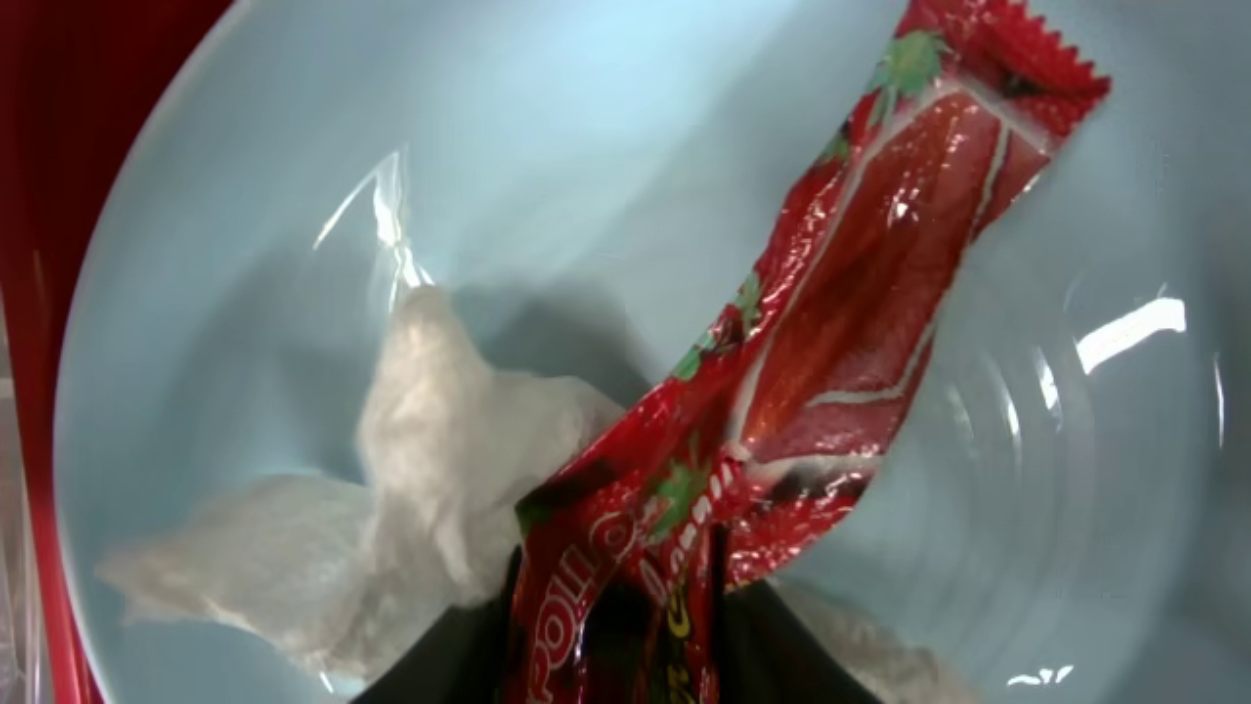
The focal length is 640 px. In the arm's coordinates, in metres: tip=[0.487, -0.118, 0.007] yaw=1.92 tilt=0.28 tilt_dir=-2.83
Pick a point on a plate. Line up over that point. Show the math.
Plate: pixel (544, 153)
Going straight down, the gripper lands at: (620, 578)
Gap right in the image ≈ -0.012 m
Gap up in the image ≈ 0.062 m
Image right, in the arm's axes = (cos(yaw), sin(yaw)) = (cos(1.92), sin(1.92)) = (-0.342, 0.940)
Image up, in the arm's axes = (-sin(yaw), cos(yaw)) = (-0.940, -0.342)
Move = gap right × image right + gap up × image up = -0.012 × (-0.342, 0.940) + 0.062 × (-0.940, -0.342) = (-0.054, -0.032) m
Goal = tip + move = (0.487, -0.118) + (-0.054, -0.032) = (0.433, -0.150) m
Length of the move = √((-0.054)² + (-0.032)²) = 0.063 m
Already lined up (within 0.02 m)? 0.063 ≥ 0.02, so no
